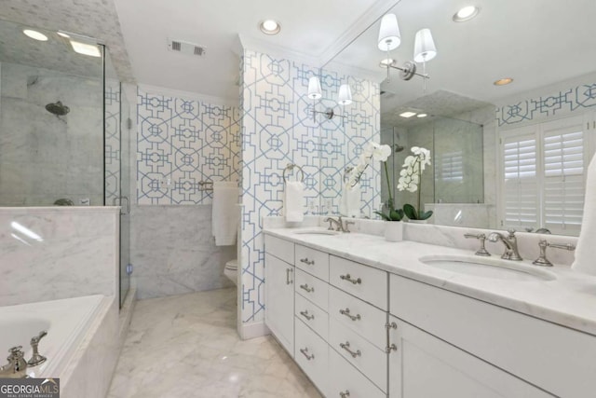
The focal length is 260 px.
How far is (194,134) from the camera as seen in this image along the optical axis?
3068 mm

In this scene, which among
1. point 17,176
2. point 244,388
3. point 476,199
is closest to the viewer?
point 476,199

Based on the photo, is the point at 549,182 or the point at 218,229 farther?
the point at 218,229

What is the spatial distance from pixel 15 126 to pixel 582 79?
3.43 m

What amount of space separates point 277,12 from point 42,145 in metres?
2.13

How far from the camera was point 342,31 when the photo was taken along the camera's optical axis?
193 cm

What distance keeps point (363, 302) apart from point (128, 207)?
2.60 meters

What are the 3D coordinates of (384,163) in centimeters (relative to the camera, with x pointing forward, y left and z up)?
(175, -59, 24)

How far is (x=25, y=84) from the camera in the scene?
2113 millimetres

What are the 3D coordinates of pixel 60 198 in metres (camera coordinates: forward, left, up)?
(2.02, 1.87, 0.01)

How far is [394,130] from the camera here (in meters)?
1.71

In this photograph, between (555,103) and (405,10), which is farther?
(405,10)

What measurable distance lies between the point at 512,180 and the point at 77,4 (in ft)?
9.00

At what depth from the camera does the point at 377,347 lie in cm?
94

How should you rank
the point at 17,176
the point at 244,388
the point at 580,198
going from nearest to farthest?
the point at 580,198 → the point at 244,388 → the point at 17,176

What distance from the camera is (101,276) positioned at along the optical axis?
1659 millimetres

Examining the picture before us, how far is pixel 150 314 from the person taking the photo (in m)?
2.43

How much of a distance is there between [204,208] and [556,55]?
122 inches

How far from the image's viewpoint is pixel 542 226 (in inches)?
39.8

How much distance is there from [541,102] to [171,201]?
123 inches

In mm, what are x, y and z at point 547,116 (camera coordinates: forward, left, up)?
(1013, -985, 328)

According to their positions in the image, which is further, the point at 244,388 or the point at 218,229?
the point at 218,229

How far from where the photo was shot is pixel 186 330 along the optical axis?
2125 millimetres
